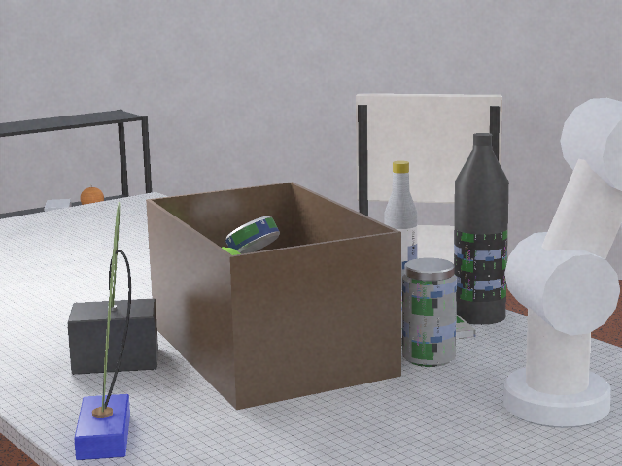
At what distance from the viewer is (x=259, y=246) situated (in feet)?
5.99

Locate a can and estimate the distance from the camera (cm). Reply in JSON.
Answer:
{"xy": [253, 235], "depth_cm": 177.6}

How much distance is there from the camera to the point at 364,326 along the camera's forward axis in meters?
1.60

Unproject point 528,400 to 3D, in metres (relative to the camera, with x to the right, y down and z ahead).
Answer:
(0.286, 0.220, 1.475)

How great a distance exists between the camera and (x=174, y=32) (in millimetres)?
4378

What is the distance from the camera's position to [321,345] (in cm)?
157.8

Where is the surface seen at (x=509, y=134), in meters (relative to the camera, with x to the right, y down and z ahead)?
(0.747, -0.371, 4.219)

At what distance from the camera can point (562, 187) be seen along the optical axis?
13.882 feet

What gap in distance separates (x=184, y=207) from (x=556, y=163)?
2.63 meters

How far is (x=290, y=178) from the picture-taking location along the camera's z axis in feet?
14.56

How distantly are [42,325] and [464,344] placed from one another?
0.71 m

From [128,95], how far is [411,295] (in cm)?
302.7

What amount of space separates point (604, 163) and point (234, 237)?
0.63m

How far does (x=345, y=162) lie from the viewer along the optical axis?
172.27 inches

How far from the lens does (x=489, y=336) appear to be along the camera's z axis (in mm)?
1801

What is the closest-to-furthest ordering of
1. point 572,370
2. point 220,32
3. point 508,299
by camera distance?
1. point 572,370
2. point 508,299
3. point 220,32

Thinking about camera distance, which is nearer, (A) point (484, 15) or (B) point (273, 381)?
(B) point (273, 381)

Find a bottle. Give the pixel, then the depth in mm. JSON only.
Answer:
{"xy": [481, 235], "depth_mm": 1813}

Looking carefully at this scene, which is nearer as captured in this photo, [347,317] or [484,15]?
[347,317]
